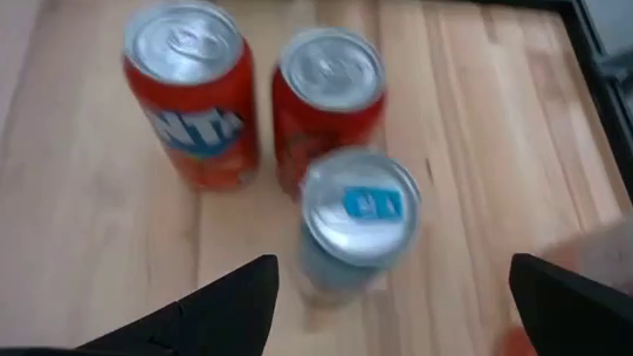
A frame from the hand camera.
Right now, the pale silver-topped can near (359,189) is 2.4in from the gripper tips.
